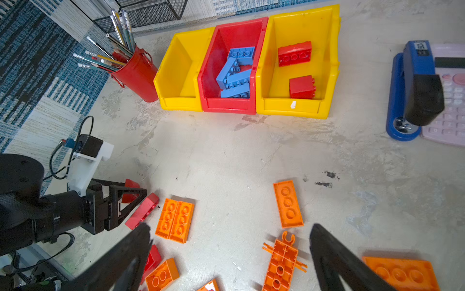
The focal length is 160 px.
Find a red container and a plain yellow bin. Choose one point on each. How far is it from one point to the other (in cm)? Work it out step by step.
Red container: at (238, 34), depth ~ 36.7 cm
Plain yellow bin: at (313, 25), depth ~ 30.8 cm
Gap in the image plane ~ 14.1 cm
Depth gap = 36.7 - 30.8 = 5.9 cm
Distance = sqrt(gap in the image plane**2 + depth gap**2) = sqrt(14.1**2 + 5.9**2) = 15.3 cm
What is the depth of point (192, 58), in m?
0.47
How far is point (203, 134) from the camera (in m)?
0.38
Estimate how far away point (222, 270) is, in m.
0.27
